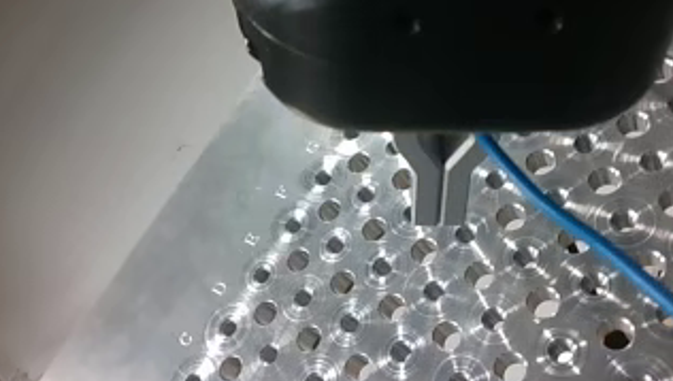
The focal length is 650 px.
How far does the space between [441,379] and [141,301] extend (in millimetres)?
117

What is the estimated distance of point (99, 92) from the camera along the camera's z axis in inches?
61.23

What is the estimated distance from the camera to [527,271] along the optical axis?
0.177m

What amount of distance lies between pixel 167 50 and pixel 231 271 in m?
1.383

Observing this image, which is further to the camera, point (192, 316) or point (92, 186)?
point (92, 186)

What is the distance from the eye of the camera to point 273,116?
0.835ft

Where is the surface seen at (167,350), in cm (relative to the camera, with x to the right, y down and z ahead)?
(-5.6, 5.3, 22.1)

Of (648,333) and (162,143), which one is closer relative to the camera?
(648,333)

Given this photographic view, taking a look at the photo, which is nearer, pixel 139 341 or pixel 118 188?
pixel 139 341

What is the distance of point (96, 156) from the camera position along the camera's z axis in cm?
143.7

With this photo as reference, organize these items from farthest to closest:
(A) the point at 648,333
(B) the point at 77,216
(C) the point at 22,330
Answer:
(B) the point at 77,216, (C) the point at 22,330, (A) the point at 648,333

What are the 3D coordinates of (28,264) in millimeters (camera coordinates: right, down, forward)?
(-615, 150, 1360)

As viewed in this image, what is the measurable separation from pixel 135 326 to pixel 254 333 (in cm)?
5.0

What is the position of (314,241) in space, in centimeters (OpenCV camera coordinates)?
(-0.7, 1.7, 21.5)

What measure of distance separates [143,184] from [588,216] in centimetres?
123.4

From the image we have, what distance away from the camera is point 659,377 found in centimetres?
14.9

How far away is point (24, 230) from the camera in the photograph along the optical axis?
1421 mm

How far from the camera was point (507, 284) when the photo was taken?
178mm

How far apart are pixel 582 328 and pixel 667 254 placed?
0.096 feet

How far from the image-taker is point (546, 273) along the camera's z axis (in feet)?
0.571

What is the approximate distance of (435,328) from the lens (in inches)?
7.14

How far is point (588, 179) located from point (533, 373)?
57 millimetres

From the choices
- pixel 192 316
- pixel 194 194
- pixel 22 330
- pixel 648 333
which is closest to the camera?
pixel 648 333
